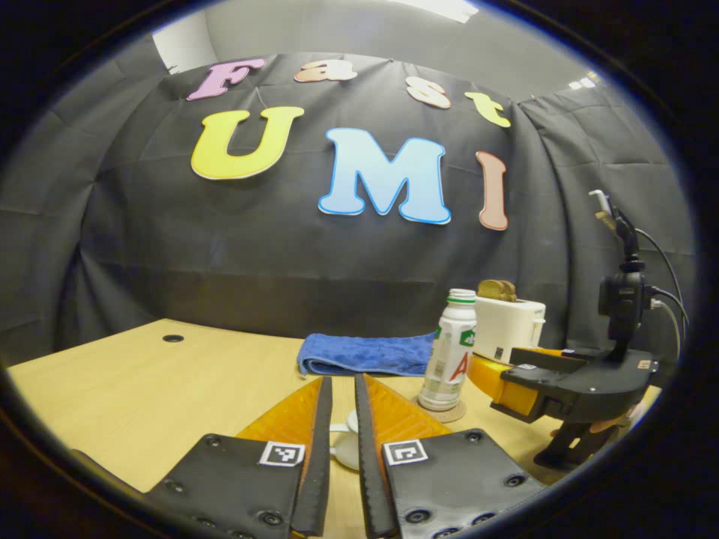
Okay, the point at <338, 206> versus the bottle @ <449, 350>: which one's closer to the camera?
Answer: bottle @ <449, 350>
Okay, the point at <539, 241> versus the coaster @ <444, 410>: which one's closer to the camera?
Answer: coaster @ <444, 410>
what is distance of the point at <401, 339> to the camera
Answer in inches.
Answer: 26.3
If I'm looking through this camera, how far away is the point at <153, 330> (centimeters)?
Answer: 50.1
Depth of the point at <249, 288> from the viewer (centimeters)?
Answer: 66.4
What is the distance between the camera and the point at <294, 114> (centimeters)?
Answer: 69.0
